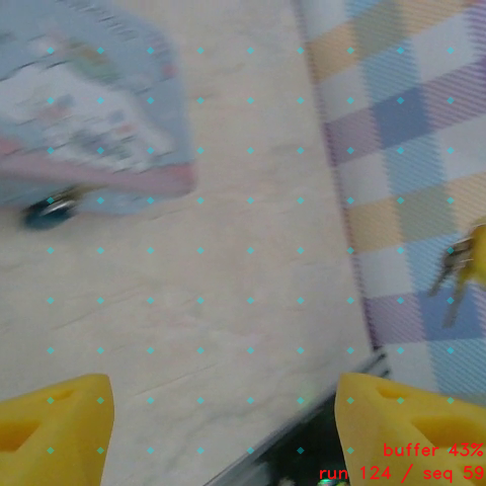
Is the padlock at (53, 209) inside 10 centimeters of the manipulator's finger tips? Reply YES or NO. NO
